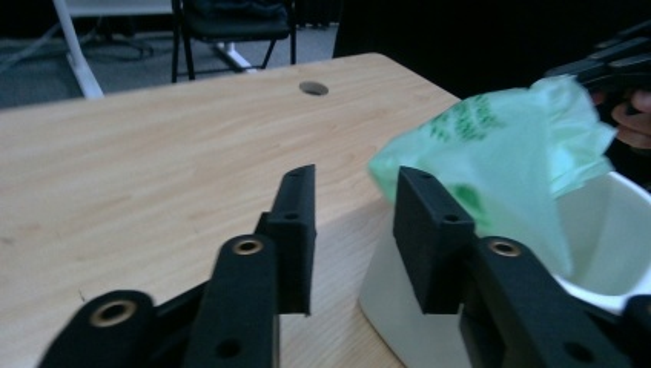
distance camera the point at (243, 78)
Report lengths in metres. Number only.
0.534
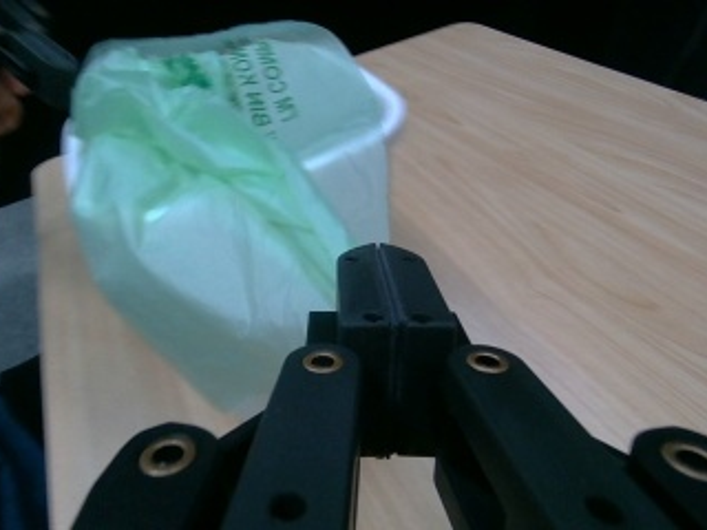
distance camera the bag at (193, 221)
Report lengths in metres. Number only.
0.133
